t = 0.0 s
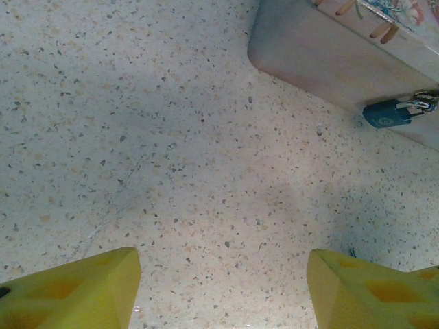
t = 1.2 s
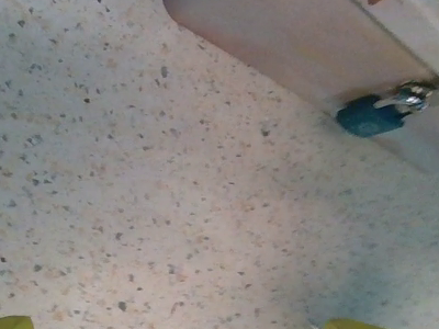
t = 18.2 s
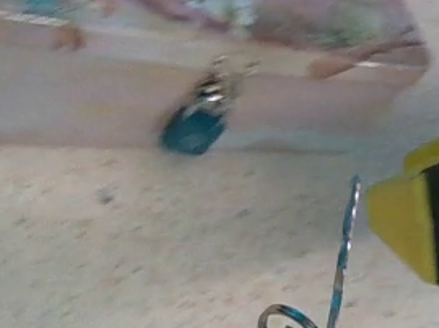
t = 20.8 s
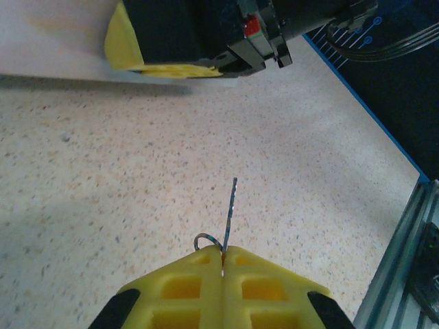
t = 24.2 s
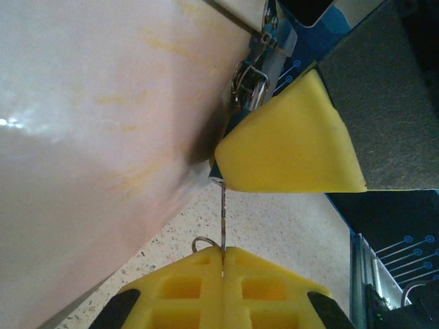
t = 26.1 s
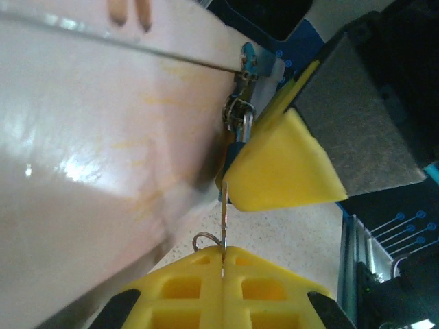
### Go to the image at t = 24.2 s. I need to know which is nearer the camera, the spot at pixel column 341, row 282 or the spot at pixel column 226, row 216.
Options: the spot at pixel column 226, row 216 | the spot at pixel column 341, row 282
the spot at pixel column 226, row 216

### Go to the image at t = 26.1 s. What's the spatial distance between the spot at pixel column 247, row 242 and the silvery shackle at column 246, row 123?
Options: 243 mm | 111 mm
243 mm

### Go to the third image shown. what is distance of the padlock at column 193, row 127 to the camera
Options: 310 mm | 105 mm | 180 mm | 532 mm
310 mm

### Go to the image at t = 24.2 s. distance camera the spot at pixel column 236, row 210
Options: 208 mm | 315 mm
315 mm

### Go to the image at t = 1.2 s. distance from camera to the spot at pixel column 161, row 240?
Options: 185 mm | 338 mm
185 mm

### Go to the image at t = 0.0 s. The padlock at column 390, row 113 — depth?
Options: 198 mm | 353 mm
198 mm

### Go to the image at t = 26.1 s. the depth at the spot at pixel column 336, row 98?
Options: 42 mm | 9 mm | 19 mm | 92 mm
92 mm

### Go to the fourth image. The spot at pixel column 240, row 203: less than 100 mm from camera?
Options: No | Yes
No

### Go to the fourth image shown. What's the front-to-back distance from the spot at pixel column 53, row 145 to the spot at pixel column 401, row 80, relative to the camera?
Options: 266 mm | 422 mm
422 mm

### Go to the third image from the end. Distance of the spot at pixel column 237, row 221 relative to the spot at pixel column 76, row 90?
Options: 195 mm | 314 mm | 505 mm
195 mm

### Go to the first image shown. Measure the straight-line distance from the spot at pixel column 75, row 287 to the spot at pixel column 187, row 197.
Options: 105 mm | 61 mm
105 mm

